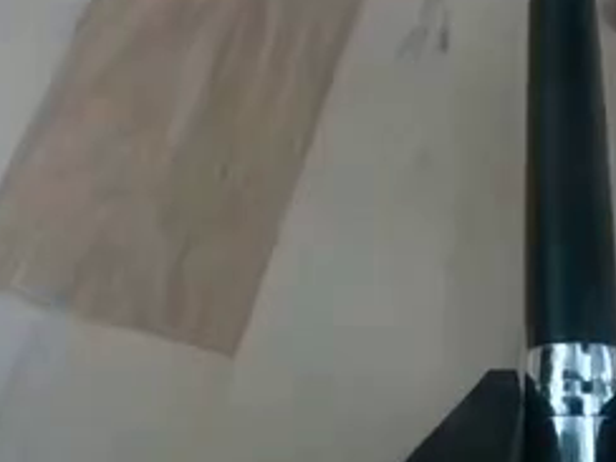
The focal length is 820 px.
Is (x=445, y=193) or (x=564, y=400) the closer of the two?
(x=564, y=400)

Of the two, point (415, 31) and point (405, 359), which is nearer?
point (405, 359)

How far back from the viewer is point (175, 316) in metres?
0.14

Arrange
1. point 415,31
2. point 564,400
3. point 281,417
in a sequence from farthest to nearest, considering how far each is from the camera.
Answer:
point 415,31, point 281,417, point 564,400

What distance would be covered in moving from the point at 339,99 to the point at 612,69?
1.96 inches

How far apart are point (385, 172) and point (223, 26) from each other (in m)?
0.04

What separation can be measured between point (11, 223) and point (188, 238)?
0.090 ft

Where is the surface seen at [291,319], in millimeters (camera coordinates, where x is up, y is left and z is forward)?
(-14, 2, 133)

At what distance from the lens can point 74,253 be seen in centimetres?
14.0

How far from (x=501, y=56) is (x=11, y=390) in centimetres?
9.6

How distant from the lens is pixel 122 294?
0.14m

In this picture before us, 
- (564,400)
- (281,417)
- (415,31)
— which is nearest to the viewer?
(564,400)

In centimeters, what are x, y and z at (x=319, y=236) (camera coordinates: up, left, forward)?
(-0.1, -0.2, 13.7)

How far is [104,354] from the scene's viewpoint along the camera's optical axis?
0.13m

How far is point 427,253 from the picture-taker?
0.440 ft

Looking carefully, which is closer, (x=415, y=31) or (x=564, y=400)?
(x=564, y=400)

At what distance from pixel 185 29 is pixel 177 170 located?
27mm

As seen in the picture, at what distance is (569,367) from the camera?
0.289ft

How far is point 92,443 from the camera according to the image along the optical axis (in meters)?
0.13

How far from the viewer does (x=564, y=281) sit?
93 mm

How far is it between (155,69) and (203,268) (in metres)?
0.04

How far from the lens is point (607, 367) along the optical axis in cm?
8.8

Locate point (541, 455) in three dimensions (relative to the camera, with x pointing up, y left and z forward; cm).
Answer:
(-2.5, -2.5, 8.6)
